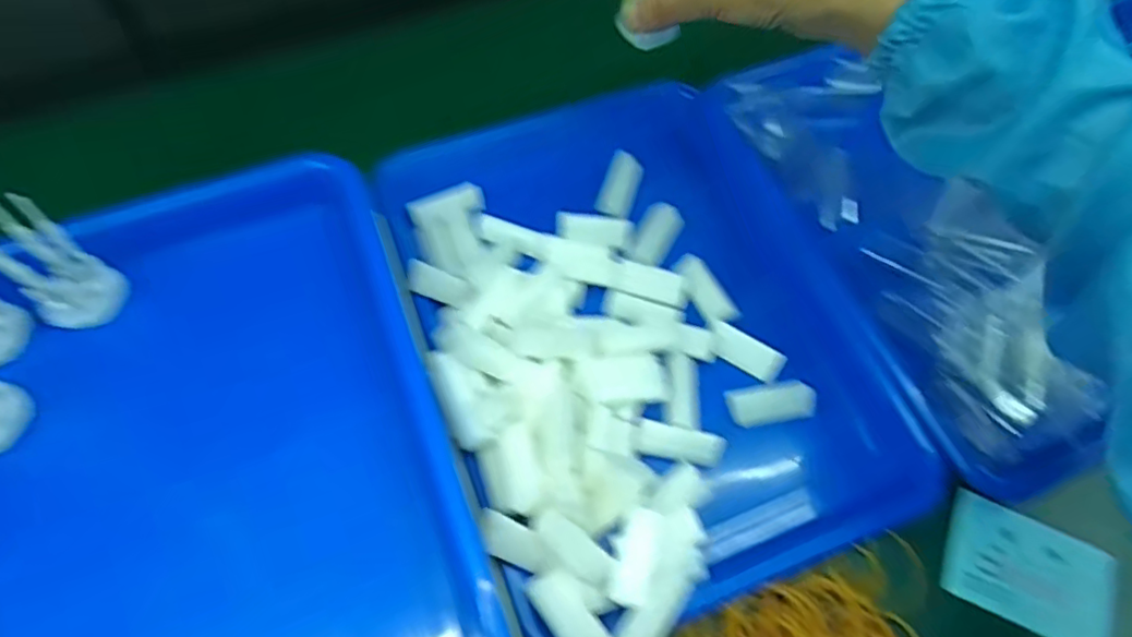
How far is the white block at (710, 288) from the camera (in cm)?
42.4
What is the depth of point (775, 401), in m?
0.39
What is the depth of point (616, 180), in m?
0.46
